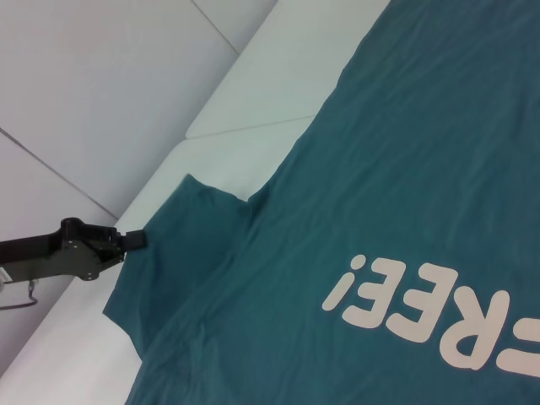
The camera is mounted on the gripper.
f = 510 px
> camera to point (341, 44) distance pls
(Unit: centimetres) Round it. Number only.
69
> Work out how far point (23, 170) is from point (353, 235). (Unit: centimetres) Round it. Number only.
60
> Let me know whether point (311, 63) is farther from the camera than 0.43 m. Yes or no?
Yes.
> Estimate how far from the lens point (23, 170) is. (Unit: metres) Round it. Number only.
0.80
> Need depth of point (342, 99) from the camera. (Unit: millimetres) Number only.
582
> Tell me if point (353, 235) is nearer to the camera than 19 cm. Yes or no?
No.
